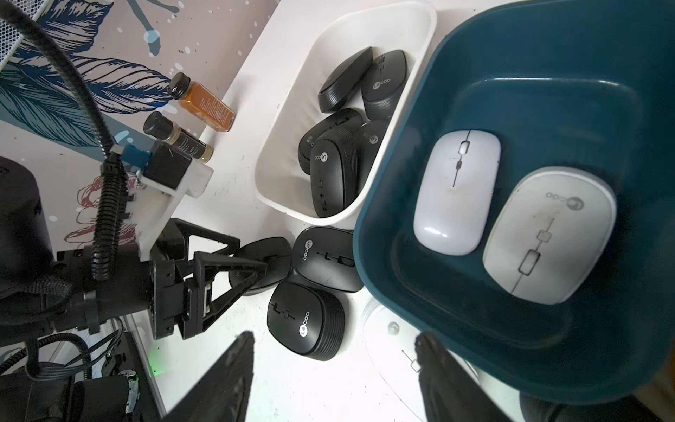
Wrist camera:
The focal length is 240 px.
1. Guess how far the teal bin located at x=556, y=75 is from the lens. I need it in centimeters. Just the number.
20.8
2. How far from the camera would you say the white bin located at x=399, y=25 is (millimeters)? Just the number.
273
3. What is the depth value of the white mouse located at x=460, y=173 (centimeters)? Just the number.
20.4
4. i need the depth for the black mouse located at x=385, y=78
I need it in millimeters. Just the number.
273
